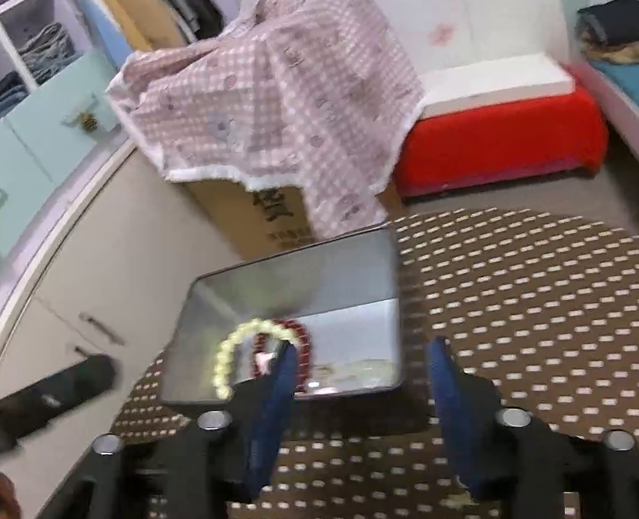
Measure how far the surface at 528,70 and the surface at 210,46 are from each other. I'd say 103.4 centimetres.
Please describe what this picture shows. A gripper's dark jaws are positioned near an open metal container holding beaded bracelets on a brown and white patterned surface, with drawers, a cloth-draped cardboard box and a red-covered object in the background.
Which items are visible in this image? Metal tin, beaded bracelets, patterned tablecloth, cardboard box, pink checked cloth, drawers, gripper jaws
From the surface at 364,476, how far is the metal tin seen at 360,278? Straight line: 12.1 centimetres.
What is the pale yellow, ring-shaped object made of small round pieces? A beaded bracelet
